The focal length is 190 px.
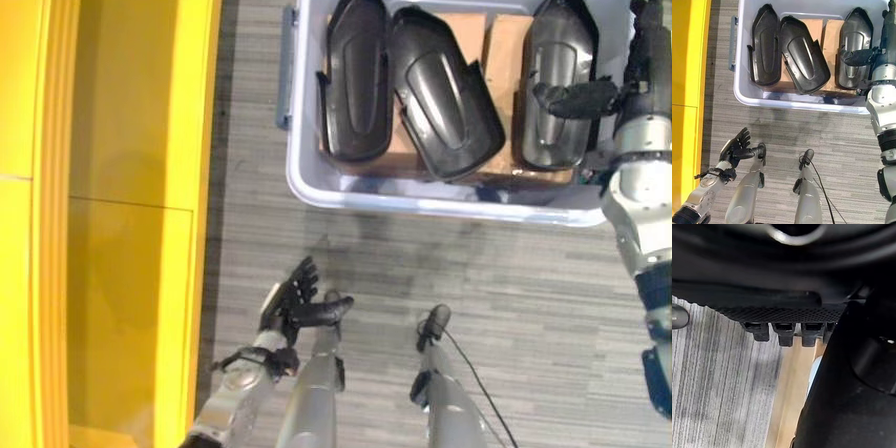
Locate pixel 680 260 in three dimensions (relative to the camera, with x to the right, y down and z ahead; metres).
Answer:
(-0.027, -0.019, 0.055)

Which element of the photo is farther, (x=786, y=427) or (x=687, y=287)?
(x=786, y=427)

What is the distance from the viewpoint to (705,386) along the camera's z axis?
582 millimetres

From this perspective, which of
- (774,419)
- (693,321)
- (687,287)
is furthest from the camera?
(774,419)

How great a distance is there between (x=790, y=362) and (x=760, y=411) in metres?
0.192

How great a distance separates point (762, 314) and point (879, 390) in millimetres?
68

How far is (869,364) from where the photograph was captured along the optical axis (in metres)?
0.068

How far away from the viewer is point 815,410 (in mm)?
88

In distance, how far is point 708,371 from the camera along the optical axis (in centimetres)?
58.1

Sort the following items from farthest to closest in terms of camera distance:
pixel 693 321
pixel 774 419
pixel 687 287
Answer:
1. pixel 774 419
2. pixel 693 321
3. pixel 687 287

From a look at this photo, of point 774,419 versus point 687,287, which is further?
point 774,419

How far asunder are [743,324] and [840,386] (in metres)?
0.099

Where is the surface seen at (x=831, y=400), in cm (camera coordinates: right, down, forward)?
(2.1, 2.8, 8.1)

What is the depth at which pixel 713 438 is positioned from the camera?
59.9cm

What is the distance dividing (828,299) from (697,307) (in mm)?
555

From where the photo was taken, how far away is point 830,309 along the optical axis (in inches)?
3.36

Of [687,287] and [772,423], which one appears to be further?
[772,423]

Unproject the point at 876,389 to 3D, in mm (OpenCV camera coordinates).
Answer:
(35, 20, 69)

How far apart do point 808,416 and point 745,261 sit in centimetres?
7.4

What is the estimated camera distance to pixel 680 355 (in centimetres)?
55.7

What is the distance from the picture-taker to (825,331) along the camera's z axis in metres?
0.159

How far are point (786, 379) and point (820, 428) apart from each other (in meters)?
0.579

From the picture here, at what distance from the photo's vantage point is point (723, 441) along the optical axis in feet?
1.999
